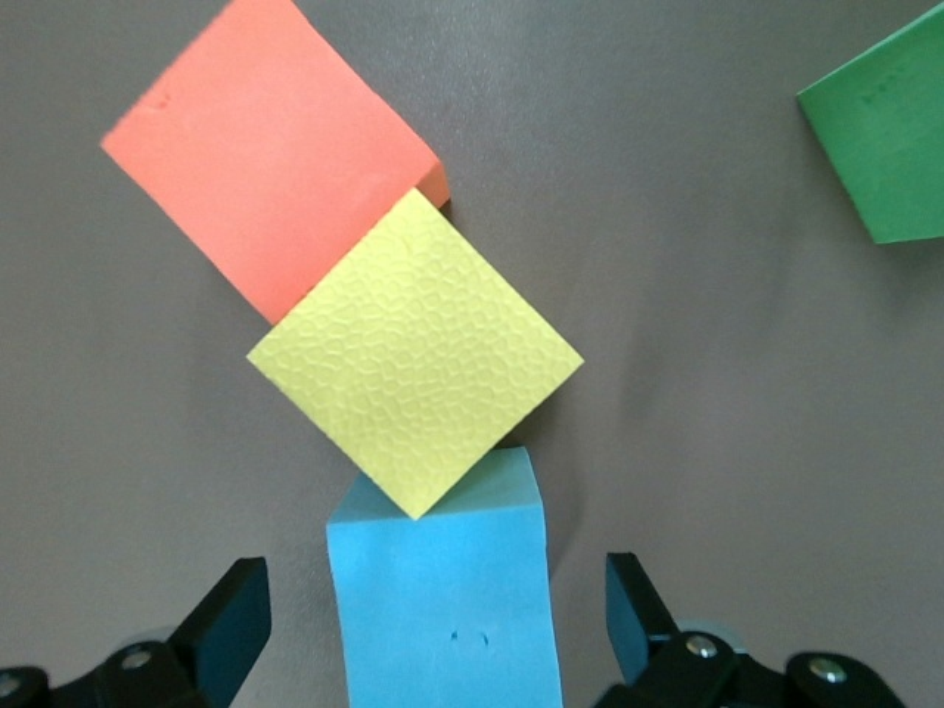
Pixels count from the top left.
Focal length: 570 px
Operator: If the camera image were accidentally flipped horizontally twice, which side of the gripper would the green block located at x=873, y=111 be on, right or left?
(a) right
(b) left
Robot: (a) right
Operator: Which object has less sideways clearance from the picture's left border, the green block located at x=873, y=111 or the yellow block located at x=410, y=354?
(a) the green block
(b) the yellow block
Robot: (b) the yellow block
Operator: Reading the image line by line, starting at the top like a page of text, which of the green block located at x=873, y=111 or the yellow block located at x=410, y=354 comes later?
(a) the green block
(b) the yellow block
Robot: (b) the yellow block
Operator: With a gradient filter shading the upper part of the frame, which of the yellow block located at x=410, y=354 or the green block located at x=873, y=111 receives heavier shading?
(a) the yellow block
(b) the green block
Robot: (b) the green block
